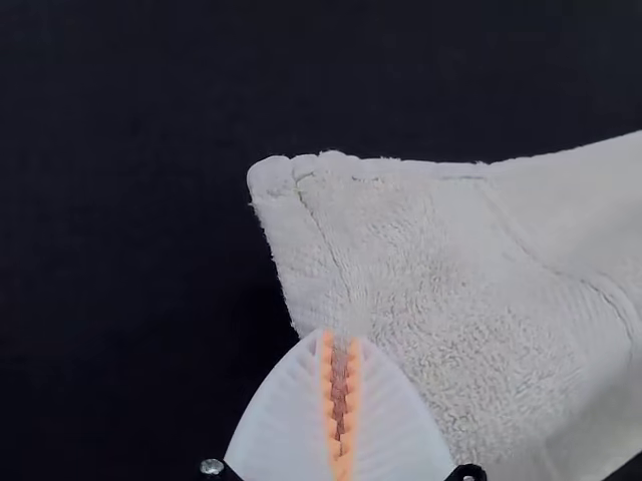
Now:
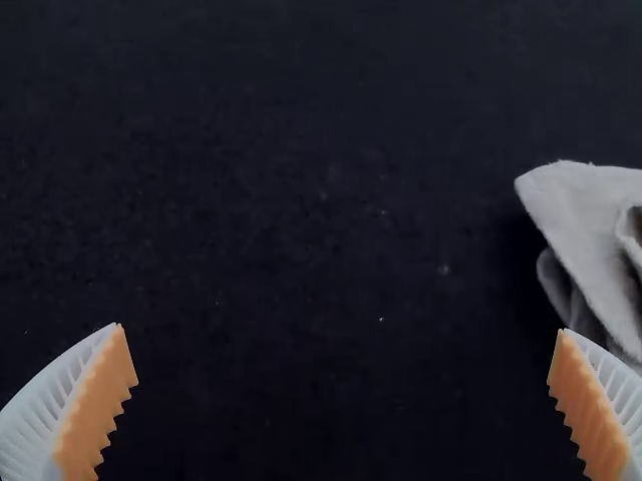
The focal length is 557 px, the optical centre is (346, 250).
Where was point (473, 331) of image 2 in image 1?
out of view
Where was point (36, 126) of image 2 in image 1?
out of view
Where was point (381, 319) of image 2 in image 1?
out of view
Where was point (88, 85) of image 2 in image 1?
out of view
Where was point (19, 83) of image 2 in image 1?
out of view
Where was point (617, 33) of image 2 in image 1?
out of view
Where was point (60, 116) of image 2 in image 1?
out of view
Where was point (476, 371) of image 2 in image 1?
out of view
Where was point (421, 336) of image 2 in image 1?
out of view
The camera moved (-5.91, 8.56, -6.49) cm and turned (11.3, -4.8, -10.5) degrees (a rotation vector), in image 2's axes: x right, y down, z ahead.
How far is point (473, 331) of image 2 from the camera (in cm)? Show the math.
In image 1: out of view, so can't triangulate
Estimated depth ≈ 20.8 cm
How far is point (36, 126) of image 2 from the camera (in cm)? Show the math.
In image 1: out of view, so can't triangulate
Estimated depth ≈ 20.3 cm
